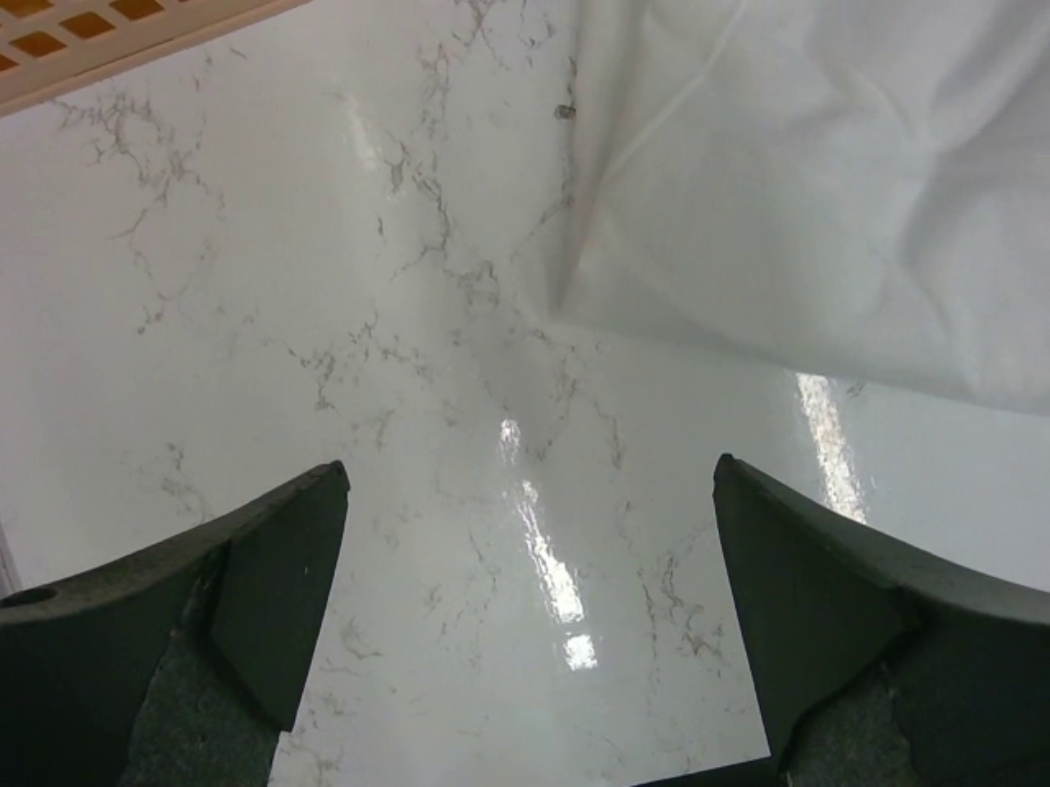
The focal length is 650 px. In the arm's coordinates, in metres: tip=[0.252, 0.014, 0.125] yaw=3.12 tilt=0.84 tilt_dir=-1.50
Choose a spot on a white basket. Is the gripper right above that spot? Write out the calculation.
White basket: pixel (59, 45)
Where the gripper would land: (559, 429)
Error right in the image ≈ -0.188 m
Error up in the image ≈ 0.148 m
Image right, in the arm's axes = (cos(yaw), sin(yaw)) = (cos(3.12), sin(3.12)) = (-1.000, 0.022)
Image up, in the arm's axes = (-sin(yaw), cos(yaw)) = (-0.022, -1.000)
Move = error right × image right + error up × image up = -0.188 × (-1.000, 0.022) + 0.148 × (-0.022, -1.000) = (0.185, -0.152) m
Goal = tip + move = (0.252, 0.014) + (0.185, -0.152) = (0.437, -0.138) m
Length of the move = √(0.185² + (-0.152)²) = 0.239 m
Lined up (within 0.02 m)? 0.239 ≥ 0.02, so no
